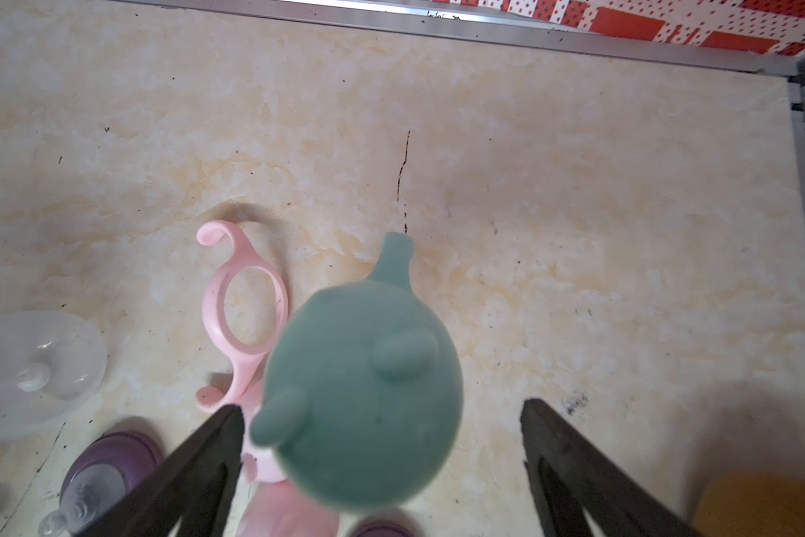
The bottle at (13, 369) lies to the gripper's left.
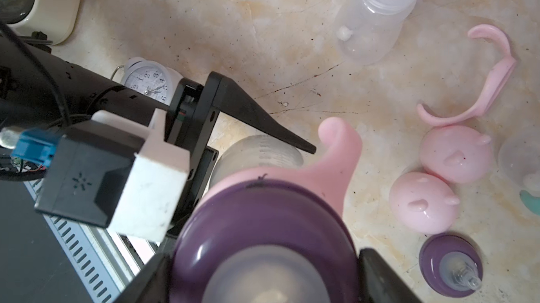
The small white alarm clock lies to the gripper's left.
